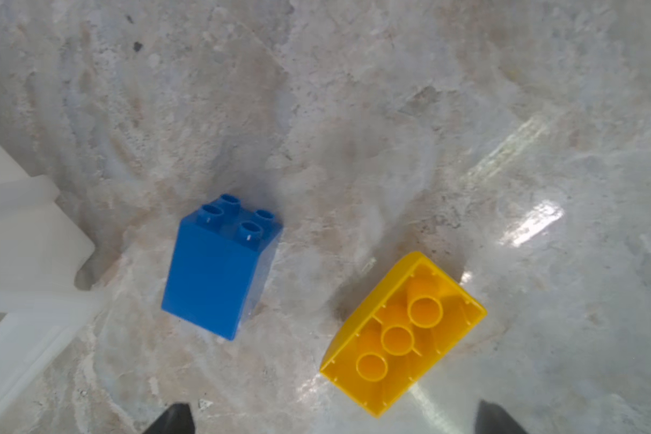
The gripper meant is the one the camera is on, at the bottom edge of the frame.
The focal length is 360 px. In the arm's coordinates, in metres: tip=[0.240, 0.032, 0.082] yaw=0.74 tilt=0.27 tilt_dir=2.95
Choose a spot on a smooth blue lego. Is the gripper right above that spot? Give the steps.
Smooth blue lego: pixel (227, 239)
Spot straight below the gripper: (366, 319)
Error right in the picture: about -0.050 m
Error up in the picture: about 0.033 m
Picture right, in the arm's axes = (cos(yaw), sin(yaw)) = (cos(0.74), sin(0.74)) = (0.738, 0.674)
Picture up, in the arm's axes = (-sin(yaw), cos(yaw)) = (-0.674, 0.738)
Move = error right * picture right + error up * picture up = -0.050 * (0.738, 0.674) + 0.033 * (-0.674, 0.738) = (-0.059, -0.009) m
Goal = tip + move = (0.240, 0.032) + (-0.059, -0.009) = (0.181, 0.023) m
Distance to move = sqrt((-0.059)^2 + (-0.009)^2) = 0.060 m
Lined up (within 0.02 m)? 0.060 >= 0.02, so no
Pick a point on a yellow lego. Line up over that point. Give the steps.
Yellow lego: pixel (416, 315)
Spot straight below the gripper: (366, 319)
Error right in the picture: about 0.020 m
Error up in the picture: about 0.003 m
Picture right, in the arm's axes = (cos(yaw), sin(yaw)) = (cos(0.74), sin(0.74)) = (0.738, 0.674)
Picture up, in the arm's axes = (-sin(yaw), cos(yaw)) = (-0.674, 0.738)
Move = error right * picture right + error up * picture up = 0.020 * (0.738, 0.674) + 0.003 * (-0.674, 0.738) = (0.013, 0.016) m
Goal = tip + move = (0.240, 0.032) + (0.013, 0.016) = (0.253, 0.048) m
Distance to move = sqrt(0.013^2 + 0.016^2) = 0.021 m
Lined up before the move (within 0.02 m)? 0.021 >= 0.02, so no
